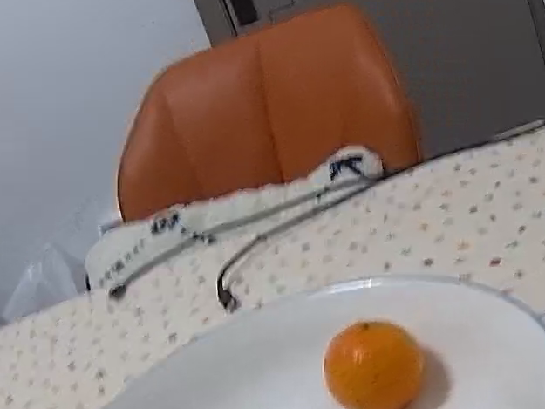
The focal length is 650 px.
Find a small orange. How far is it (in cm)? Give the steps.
Location: (371, 357)
Opposite edges: (323, 370), (422, 370)
Size in pixels = 422 − 323 = 99 px
Physical size ≈ 4.0 cm
Depth = focal length × physical size / size in pixels = 650 × 4.0 / 99 = 26.3 cm
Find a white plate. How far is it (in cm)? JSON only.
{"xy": [497, 393], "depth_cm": 24.1}
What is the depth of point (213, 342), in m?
0.31
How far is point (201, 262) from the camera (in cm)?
54.5
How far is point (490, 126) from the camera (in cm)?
177.3
